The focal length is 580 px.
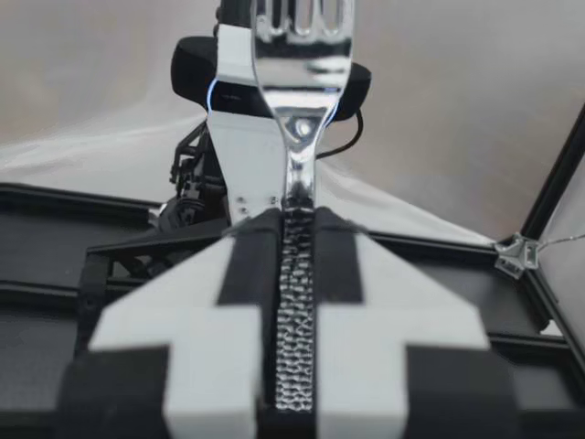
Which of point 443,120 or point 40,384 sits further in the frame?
point 443,120

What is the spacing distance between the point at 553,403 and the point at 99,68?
2.152 ft

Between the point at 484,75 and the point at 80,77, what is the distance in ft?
1.662

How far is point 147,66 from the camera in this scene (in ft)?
2.499

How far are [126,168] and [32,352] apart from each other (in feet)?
1.063

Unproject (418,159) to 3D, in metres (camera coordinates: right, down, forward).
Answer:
(0.182, -0.096, 0.825)

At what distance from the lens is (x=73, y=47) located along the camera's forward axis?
2.307 ft

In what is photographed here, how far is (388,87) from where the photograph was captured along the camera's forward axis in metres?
0.791

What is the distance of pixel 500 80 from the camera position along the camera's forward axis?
72.0cm

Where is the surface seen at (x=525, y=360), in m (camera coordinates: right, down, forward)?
(0.263, 0.149, 0.651)

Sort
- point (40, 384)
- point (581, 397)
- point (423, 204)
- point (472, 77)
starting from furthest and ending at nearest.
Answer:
1. point (423, 204)
2. point (472, 77)
3. point (581, 397)
4. point (40, 384)

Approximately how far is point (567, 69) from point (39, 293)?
632 millimetres

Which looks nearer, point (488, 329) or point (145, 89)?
point (488, 329)

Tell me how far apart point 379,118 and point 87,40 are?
1.300 ft

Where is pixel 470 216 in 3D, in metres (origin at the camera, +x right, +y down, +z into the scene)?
(0.257, -0.016, 0.829)

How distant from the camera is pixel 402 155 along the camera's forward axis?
83.3 cm

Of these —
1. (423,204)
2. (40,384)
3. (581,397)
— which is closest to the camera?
(40,384)

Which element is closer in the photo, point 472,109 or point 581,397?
point 581,397

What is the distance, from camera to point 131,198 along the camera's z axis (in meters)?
0.743

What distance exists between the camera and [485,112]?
2.454ft

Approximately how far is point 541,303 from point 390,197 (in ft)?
0.855

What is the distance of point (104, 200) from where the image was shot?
0.712m

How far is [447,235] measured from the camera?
820 millimetres
